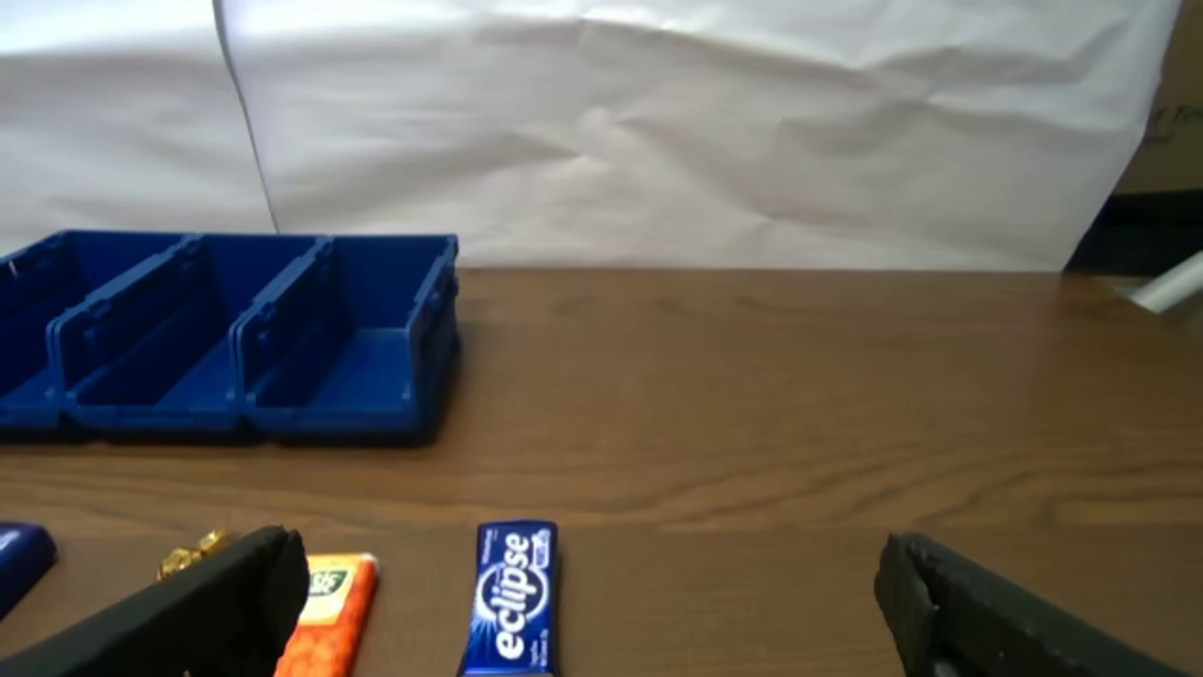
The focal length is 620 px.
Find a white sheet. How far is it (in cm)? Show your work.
Pixel: (656, 130)
Endpoints: (262, 135), (1141, 135)
Size in pixels = 1141 - 262 = 879 px
Real size ~ 79.9 cm
Depth = focal length * real size / size in pixels = 620 * 79.9 / 879 = 56.4 cm
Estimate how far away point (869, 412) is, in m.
0.421
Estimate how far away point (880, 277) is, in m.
0.625
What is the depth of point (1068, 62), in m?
0.526
